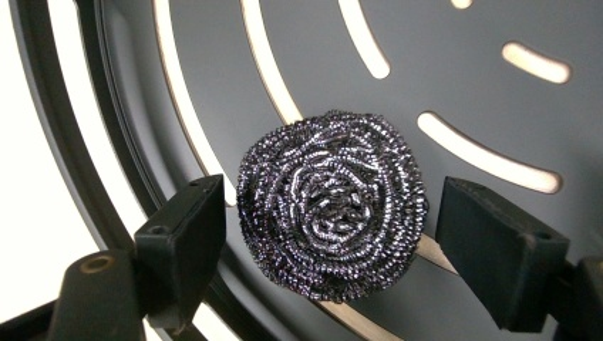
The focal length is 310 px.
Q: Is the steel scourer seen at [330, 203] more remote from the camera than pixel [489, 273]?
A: Yes.
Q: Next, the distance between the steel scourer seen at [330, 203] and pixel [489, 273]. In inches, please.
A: 1.8
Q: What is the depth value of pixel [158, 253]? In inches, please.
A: 2.5
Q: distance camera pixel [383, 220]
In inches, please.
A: 3.8
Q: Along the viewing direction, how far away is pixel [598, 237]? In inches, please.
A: 4.5
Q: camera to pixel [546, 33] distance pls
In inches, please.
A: 4.6
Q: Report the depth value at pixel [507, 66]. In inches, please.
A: 4.6
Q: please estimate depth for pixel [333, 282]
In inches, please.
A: 4.0
